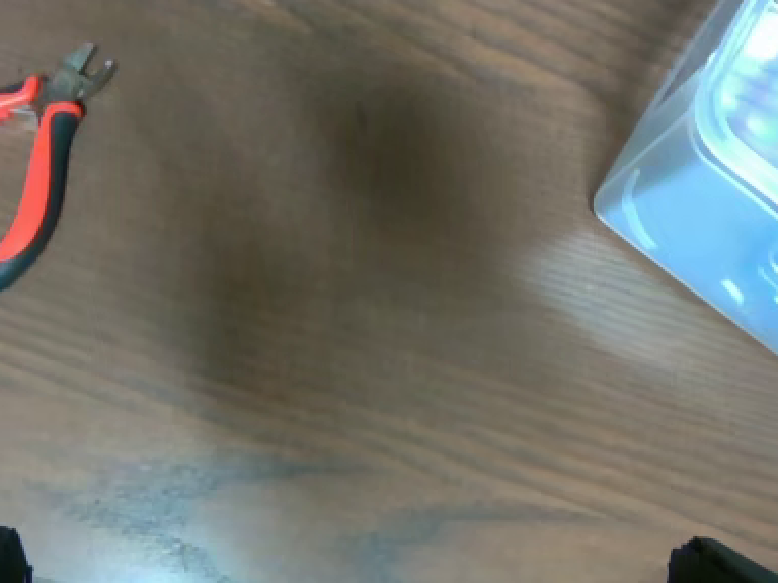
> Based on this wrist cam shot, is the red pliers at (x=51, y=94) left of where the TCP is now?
Yes.
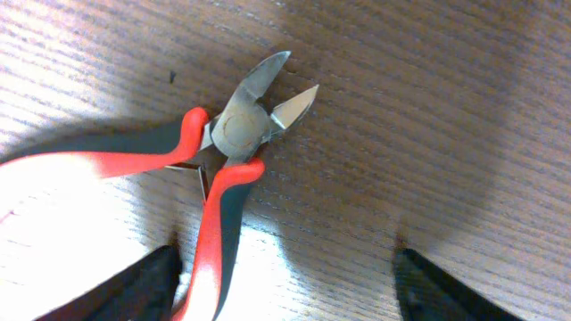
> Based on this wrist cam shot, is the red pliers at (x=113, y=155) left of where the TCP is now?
Yes.
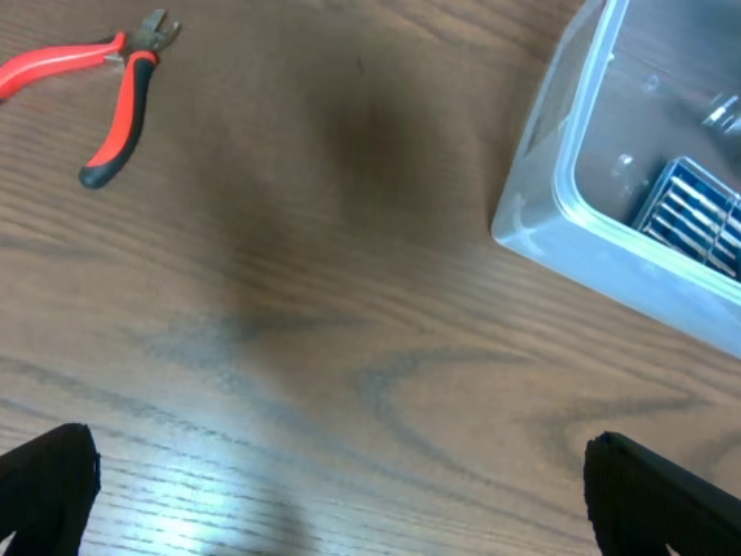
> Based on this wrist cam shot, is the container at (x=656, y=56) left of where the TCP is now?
No.
